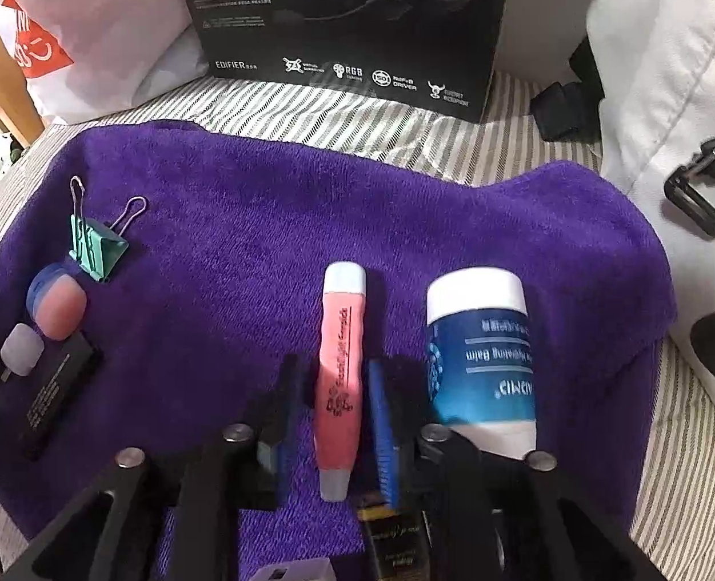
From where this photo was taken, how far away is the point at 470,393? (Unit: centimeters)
I'd say 9.4 cm.
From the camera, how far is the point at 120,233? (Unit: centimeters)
I'd estimate 16.4 cm.
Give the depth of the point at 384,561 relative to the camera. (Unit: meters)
I'd say 0.092 m.
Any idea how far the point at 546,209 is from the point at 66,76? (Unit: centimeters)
Roughly 32.2 cm in a straight line.
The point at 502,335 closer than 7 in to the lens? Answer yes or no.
Yes
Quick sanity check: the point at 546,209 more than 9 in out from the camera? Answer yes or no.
No
